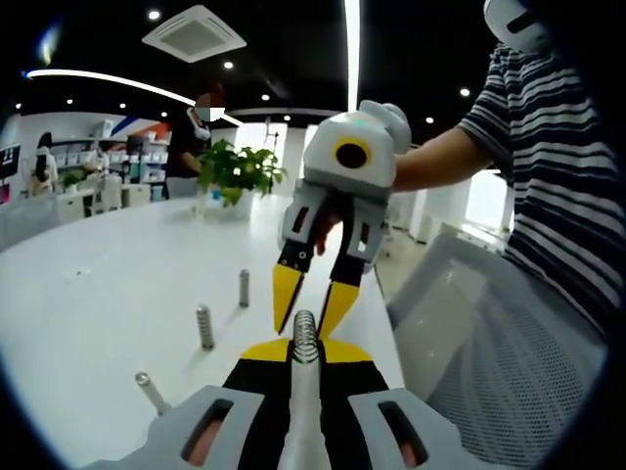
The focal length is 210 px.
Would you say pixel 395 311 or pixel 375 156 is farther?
pixel 395 311

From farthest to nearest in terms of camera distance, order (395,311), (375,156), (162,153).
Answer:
(162,153)
(395,311)
(375,156)

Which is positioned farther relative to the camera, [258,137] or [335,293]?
[258,137]

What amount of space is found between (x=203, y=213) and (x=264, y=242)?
43.6 centimetres

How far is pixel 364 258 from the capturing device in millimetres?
156

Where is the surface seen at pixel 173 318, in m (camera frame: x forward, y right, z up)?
(0.223, -0.182, -0.102)

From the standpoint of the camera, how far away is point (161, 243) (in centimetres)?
45.0

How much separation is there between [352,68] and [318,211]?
2899 mm

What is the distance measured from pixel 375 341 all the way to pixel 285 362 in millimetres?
213

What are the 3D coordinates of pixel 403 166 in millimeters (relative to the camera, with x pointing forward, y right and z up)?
(256, 133, 107)

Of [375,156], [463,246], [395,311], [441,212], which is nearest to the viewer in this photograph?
[375,156]

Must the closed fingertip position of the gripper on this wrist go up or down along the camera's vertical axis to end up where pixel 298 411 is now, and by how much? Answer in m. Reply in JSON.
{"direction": "down", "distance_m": 0.094}

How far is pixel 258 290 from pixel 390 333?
22.4cm

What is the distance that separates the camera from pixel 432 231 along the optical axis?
3851 millimetres

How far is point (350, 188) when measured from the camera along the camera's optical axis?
0.174m

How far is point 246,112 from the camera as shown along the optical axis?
4.333 meters

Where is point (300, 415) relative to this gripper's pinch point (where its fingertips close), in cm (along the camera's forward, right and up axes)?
(2.3, -1.1, -9.6)

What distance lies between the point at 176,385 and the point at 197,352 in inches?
2.09

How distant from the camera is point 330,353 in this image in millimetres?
90

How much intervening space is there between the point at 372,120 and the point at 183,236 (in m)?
0.574

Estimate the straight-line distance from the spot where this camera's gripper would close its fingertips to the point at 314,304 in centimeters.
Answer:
21.1

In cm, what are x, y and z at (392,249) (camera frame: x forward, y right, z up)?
(360.5, 154.7, -11.2)

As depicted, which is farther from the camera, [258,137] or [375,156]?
[258,137]

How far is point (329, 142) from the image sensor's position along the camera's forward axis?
0.139 metres

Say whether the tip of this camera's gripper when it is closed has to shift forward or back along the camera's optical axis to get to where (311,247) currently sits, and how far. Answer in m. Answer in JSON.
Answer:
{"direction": "forward", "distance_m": 0.045}

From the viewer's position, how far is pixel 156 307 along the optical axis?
23.1 cm

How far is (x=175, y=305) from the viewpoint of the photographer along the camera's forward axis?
0.248 m
